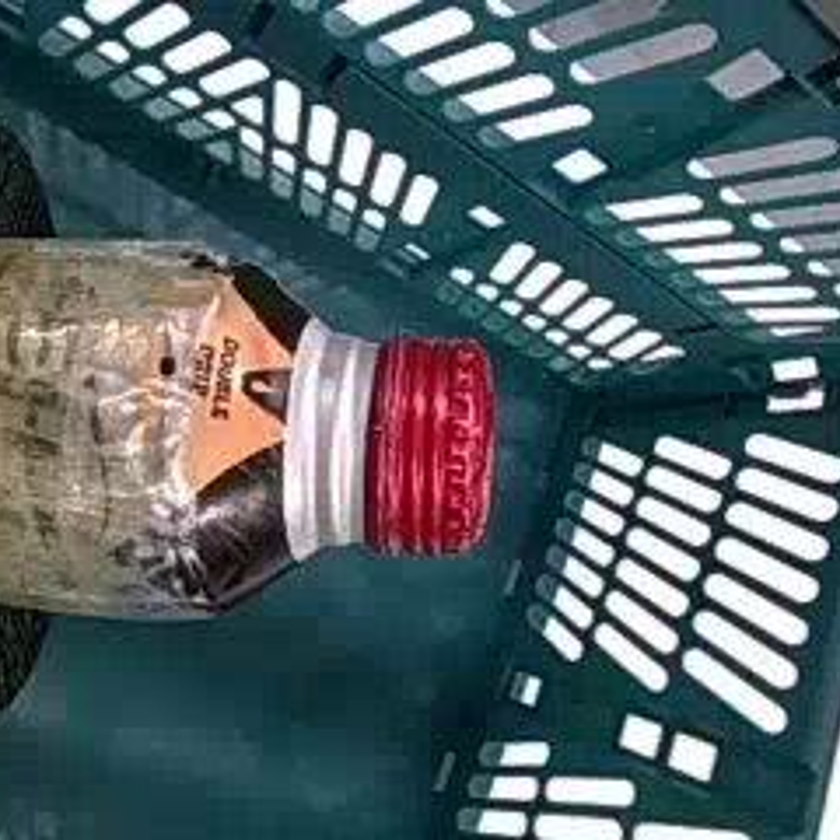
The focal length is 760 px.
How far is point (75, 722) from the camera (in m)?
0.29
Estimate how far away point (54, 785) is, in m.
0.29
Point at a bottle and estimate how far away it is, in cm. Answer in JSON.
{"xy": [57, 428], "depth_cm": 12.2}
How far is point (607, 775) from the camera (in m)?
0.27
